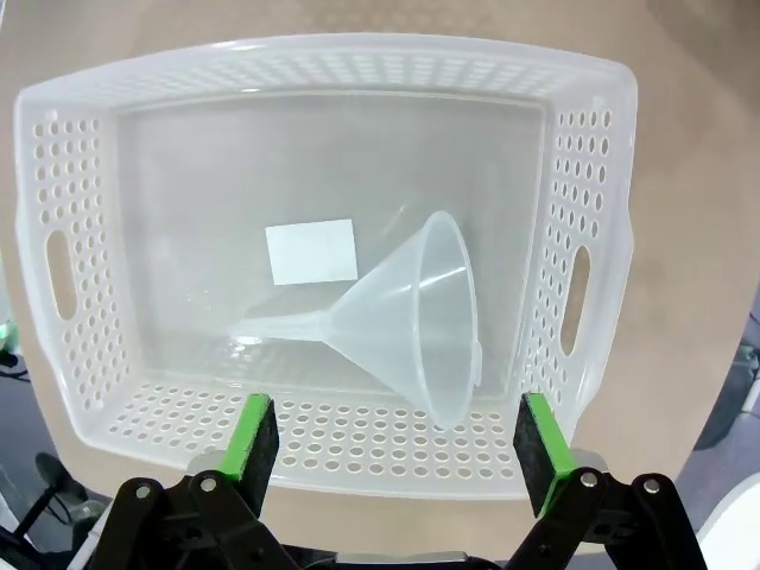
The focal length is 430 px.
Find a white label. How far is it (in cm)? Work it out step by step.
Location: (312, 252)
Edges: (270, 257), (354, 249)
Size in pixels = √((354 − 270)² + (257 − 249)²) = 84 px
Physical size ≈ 5.0 cm
Distance = focal length × physical size / size in pixels = 430 × 5.0 / 84 = 25.6 cm
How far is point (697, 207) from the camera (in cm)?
22.1
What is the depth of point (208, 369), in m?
0.280
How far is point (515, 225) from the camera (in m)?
0.234
